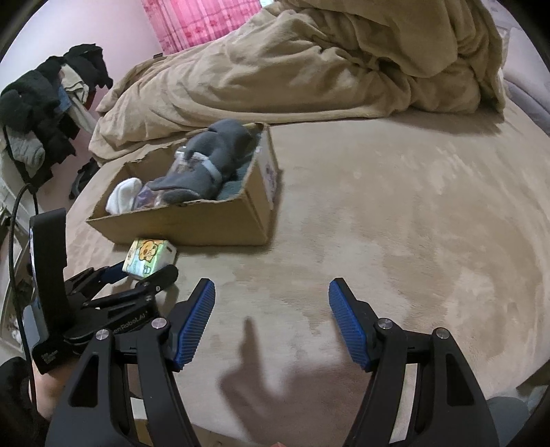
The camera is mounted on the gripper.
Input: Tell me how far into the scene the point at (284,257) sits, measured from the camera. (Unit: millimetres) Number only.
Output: 188
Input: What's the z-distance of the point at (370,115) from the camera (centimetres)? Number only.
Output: 30.9
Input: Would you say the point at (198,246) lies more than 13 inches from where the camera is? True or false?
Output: false
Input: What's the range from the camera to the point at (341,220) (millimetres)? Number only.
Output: 198
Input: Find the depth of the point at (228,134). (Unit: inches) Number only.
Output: 7.5
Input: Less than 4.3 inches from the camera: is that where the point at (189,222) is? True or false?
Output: false
